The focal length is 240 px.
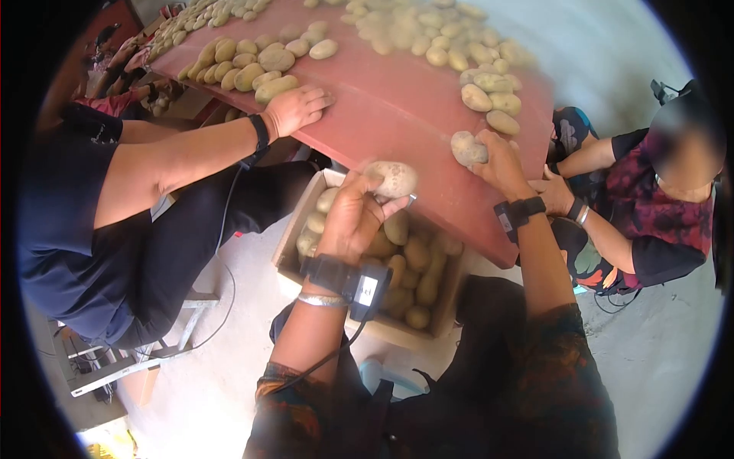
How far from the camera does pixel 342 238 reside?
0.875 ft

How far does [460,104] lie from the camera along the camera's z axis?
441 millimetres

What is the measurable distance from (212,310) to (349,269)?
0.748 metres

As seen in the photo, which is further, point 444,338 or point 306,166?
point 306,166

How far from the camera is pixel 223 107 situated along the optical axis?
62.1 centimetres

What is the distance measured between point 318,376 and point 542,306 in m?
0.304

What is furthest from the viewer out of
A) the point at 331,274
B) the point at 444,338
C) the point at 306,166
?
the point at 306,166

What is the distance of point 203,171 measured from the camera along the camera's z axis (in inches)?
10.52

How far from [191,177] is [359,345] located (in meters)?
0.665

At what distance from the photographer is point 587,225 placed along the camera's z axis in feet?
1.177

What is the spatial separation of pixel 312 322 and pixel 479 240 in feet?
0.957

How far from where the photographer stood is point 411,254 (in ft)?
1.806

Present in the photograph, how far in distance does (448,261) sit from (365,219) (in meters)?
0.358

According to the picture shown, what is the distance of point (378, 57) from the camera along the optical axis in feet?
1.532

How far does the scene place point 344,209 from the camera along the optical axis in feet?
0.862

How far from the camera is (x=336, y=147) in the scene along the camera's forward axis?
1.318ft

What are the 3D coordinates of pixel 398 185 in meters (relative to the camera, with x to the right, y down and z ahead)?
(0.031, -0.064, 0.288)

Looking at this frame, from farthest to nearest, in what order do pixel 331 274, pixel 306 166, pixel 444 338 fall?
pixel 306 166 → pixel 444 338 → pixel 331 274

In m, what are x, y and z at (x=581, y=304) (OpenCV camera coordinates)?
(1.000, 0.324, 0.758)

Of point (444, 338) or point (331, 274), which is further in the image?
point (444, 338)

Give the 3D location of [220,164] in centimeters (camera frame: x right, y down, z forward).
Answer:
(-23.6, -11.2, 29.4)

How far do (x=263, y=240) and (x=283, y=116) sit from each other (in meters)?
0.524
